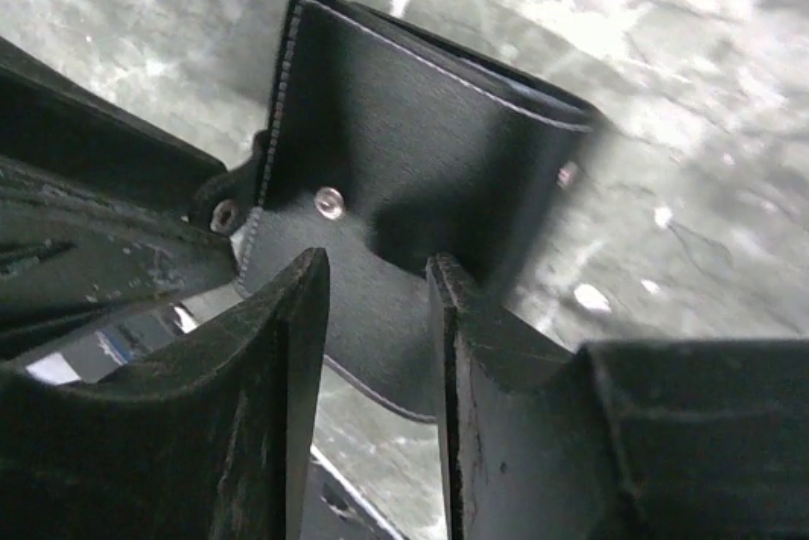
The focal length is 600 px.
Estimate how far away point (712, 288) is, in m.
0.133
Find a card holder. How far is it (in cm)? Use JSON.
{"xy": [414, 148], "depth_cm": 14.1}
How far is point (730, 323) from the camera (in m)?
0.133
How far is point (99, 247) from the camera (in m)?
0.120
